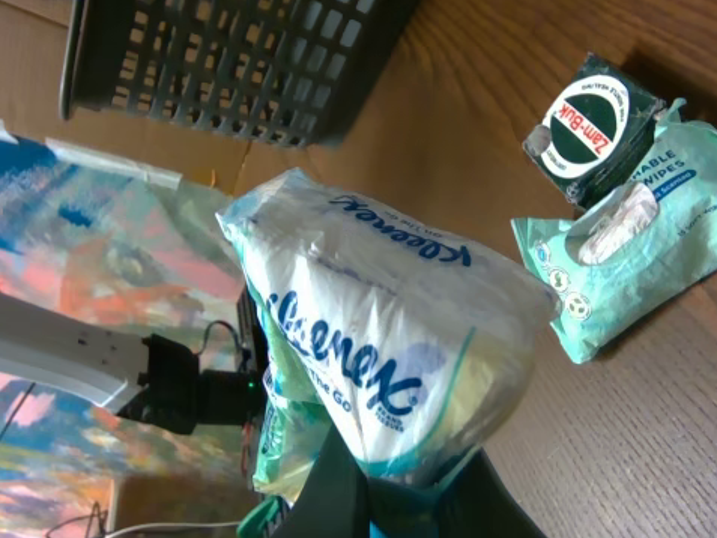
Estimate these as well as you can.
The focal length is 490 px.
which is deeper pixel column 638, row 146 or pixel column 54, row 215 That would be pixel column 54, row 215.
Determine the additional camera distance of pixel column 475, row 212 over pixel column 704, row 460. Measure in mm. About 156mm.
Which would the camera see as farther away: pixel column 632, row 101 or pixel column 393, row 338? Pixel column 632, row 101 sits farther back.
Quick one: depth of pixel column 179, row 148? Measure in mm. Close to 959mm.
Give an estimate of the distance between pixel column 54, row 215 and pixel column 179, row 148. Measure in mm. Just about 284mm.
